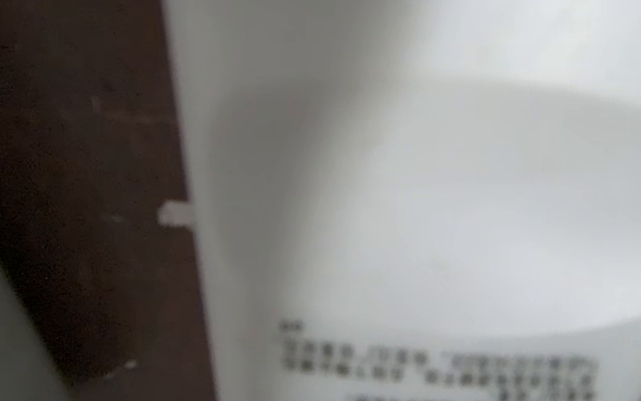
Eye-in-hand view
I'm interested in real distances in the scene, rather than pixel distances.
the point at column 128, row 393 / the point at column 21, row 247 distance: 0.026 meters
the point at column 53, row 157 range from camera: 0.072 meters
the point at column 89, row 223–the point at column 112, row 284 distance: 0.009 meters
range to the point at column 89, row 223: 0.075 meters
